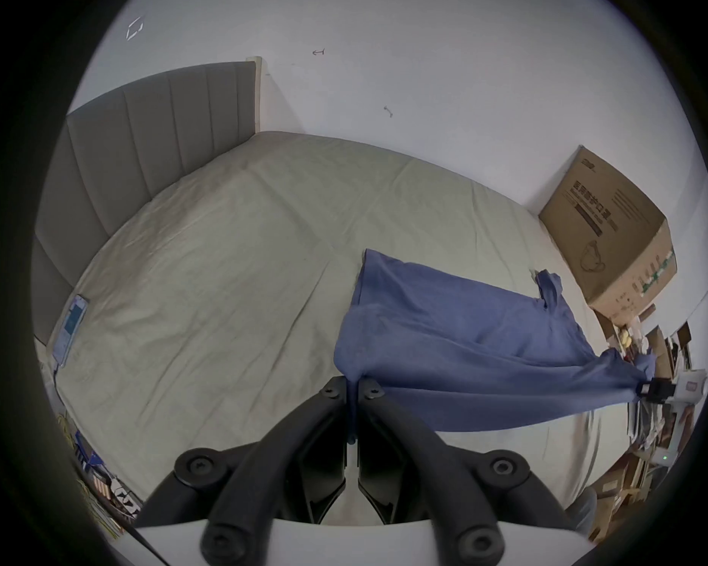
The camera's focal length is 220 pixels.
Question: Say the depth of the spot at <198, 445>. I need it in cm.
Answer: 15.2

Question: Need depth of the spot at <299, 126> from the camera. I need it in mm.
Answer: 792

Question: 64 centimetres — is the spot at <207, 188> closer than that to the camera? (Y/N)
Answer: Y

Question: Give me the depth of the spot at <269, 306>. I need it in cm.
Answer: 28.0

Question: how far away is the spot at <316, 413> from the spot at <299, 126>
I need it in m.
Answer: 1.075

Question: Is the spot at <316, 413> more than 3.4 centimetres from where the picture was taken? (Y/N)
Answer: Y

